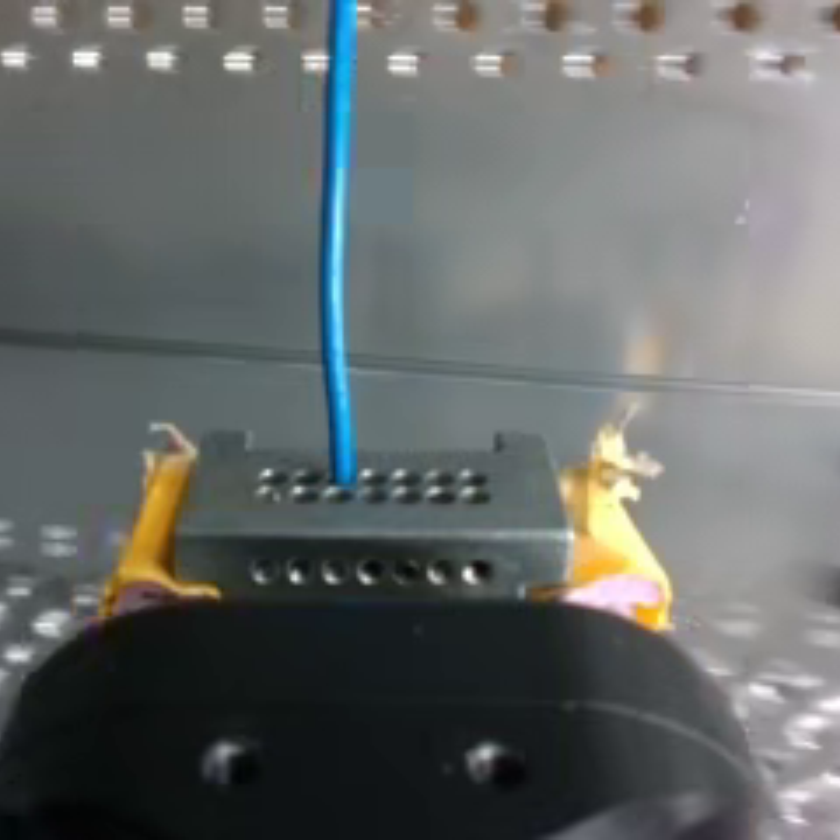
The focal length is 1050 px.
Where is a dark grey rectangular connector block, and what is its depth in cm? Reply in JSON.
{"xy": [446, 526], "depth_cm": 11.1}
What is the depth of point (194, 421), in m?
0.274
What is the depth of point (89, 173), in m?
0.268
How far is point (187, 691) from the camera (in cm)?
7.8
